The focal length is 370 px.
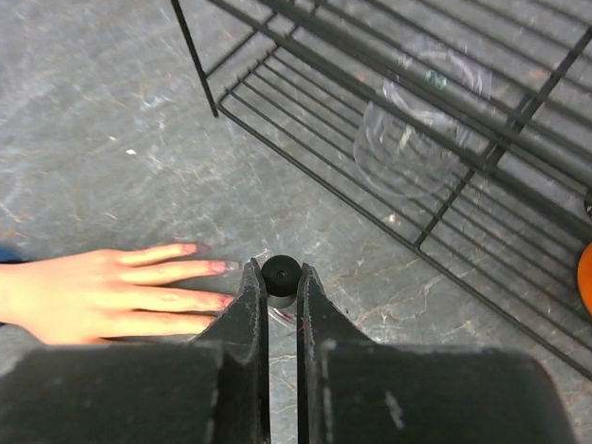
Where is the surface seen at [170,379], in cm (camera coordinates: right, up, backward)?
(-1.1, -1.4, -3.3)

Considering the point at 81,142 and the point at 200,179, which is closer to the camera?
the point at 200,179

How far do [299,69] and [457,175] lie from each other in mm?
182

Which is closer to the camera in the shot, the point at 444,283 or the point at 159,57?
the point at 444,283

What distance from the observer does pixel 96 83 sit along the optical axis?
1.273ft

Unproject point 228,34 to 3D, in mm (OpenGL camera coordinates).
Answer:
(-72, 198, -391)

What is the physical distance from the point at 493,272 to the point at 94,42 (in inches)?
18.21

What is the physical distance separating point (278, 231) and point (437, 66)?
0.171m

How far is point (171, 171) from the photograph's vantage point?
13.61 inches

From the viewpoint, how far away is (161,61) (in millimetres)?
388

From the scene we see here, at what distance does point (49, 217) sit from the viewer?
13.51 inches

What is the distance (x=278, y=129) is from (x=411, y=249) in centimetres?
16.2

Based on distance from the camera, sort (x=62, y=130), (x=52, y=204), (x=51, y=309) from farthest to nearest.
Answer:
(x=62, y=130), (x=52, y=204), (x=51, y=309)

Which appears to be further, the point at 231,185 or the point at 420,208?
the point at 231,185

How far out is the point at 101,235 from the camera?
1.090 ft

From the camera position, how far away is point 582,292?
26.5 centimetres

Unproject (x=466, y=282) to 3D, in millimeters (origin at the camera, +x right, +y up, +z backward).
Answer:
(133, -47, -289)

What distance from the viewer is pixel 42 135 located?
37.4cm

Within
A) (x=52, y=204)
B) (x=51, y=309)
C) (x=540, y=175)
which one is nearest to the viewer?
(x=51, y=309)

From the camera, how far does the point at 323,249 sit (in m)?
0.309

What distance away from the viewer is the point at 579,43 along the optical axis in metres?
0.190

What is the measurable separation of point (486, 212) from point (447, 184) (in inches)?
1.49

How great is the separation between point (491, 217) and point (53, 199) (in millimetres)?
393
